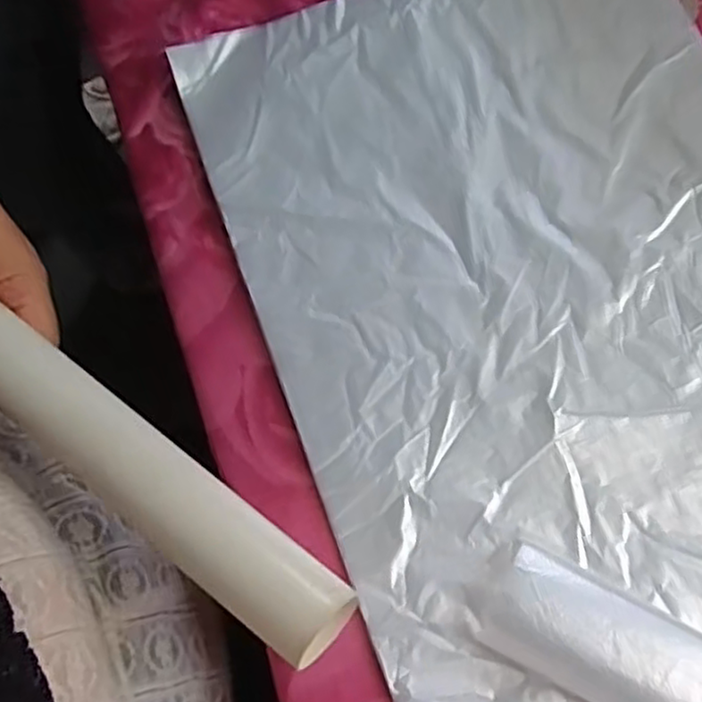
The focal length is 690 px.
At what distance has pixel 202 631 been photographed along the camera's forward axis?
1.269 feet

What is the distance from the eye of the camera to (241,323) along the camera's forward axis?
0.39 metres

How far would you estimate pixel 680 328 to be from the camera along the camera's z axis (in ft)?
1.17

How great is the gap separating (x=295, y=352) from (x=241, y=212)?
0.09 metres

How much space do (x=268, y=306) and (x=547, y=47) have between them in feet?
0.74

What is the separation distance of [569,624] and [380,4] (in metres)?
0.37

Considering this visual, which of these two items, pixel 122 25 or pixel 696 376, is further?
pixel 122 25

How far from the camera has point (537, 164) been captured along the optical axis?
40.2 centimetres

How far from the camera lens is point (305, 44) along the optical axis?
43.8cm

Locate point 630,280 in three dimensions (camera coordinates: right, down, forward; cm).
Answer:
(15.5, -3.6, 36.7)

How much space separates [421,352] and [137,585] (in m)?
0.19

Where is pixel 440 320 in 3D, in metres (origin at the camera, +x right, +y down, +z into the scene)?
(0.051, -0.014, 0.371)

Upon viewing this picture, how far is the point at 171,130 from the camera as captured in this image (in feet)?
1.46

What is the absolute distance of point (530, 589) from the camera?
0.30m

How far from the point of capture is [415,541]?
13.07 inches

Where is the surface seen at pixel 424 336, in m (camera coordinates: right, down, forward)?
(0.042, -0.005, 0.369)

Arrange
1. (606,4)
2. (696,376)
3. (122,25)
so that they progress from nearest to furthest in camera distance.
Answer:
(696,376), (606,4), (122,25)

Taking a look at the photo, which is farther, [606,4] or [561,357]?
[606,4]

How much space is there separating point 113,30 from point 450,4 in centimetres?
20.7

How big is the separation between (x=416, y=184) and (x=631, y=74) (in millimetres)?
144

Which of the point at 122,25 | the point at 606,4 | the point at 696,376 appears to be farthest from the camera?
the point at 122,25

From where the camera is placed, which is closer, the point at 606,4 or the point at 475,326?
the point at 475,326

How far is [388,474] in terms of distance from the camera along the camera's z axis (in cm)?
34.4
